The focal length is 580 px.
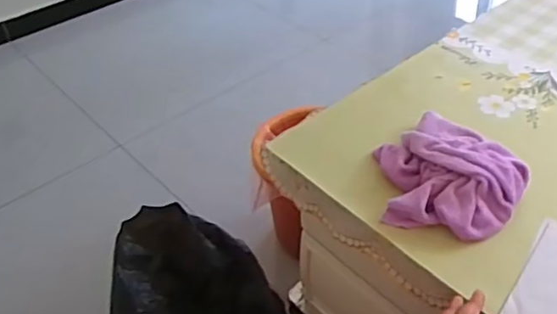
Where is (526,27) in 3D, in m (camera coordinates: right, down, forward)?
(0.467, -0.242, 1.040)

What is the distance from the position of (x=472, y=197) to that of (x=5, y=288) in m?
1.153

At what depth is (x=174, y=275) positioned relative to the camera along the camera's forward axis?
1.050 m

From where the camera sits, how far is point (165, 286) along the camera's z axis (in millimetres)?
1045

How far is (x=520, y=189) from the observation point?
71.5 cm

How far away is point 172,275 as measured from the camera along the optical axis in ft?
3.448

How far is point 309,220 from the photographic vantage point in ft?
2.987

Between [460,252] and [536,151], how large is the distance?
0.223 metres

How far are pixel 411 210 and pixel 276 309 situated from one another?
41.0cm

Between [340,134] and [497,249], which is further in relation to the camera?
[340,134]

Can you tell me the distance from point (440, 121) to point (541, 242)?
0.683ft

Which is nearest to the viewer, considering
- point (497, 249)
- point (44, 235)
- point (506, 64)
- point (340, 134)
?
point (497, 249)

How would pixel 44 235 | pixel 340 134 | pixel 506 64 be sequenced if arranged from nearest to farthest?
pixel 340 134 < pixel 506 64 < pixel 44 235

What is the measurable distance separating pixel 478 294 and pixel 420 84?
15.96 inches

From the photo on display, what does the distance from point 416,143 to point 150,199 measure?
3.501 feet

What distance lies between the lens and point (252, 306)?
1029 mm

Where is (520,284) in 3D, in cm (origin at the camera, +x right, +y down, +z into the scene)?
(26.9, 13.9, 64.2)

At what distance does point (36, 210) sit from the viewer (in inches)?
58.24

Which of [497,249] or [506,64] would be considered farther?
[506,64]

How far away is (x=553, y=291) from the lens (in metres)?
0.638

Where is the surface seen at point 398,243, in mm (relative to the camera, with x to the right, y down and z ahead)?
(141, 100, 685)

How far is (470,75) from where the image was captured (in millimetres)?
939
